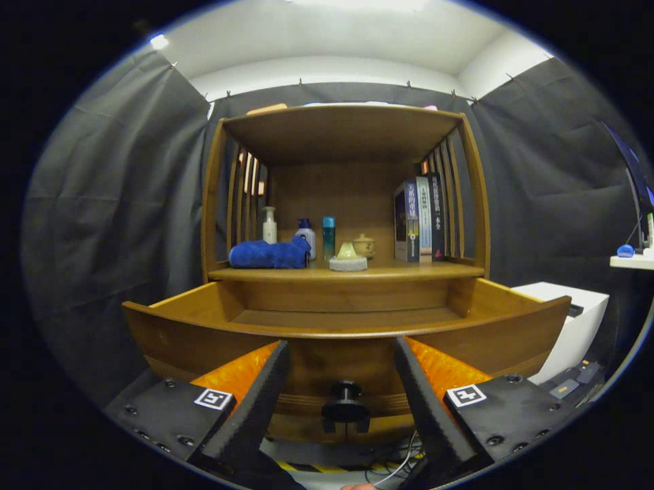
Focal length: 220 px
Please report the distance between the lens and the blue towel located at x=270, y=254. 464 mm.
Does point x=442, y=267 lie farther from the camera than point x=263, y=235? no
camera to the countertop located at x=419, y=271 distance pls Estimated at 401 mm.
how far the countertop located at x=419, y=271 from the blue towel located at x=270, y=254 They're about 309 mm apart.
If you stretched a string from point x=346, y=252 straight to point x=448, y=344, how long would it be? About 318 mm.
How far is point x=346, y=252 from where the picture was taken? I'd estimate 445 mm.
How much is the distance from point x=284, y=102 to point x=342, y=141? Roughly 1080 mm in a straight line.
